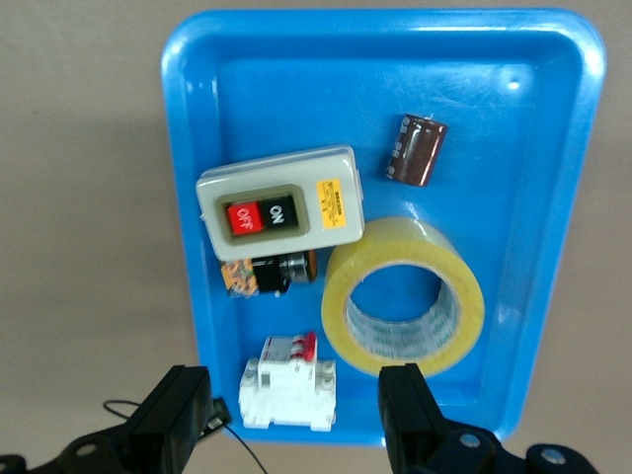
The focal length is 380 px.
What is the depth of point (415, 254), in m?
0.247
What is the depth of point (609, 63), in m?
0.246
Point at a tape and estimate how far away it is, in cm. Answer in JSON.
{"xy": [433, 341], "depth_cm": 28.6}
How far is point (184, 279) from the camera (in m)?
0.317
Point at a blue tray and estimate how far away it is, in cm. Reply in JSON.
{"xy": [260, 83], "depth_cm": 25.8}
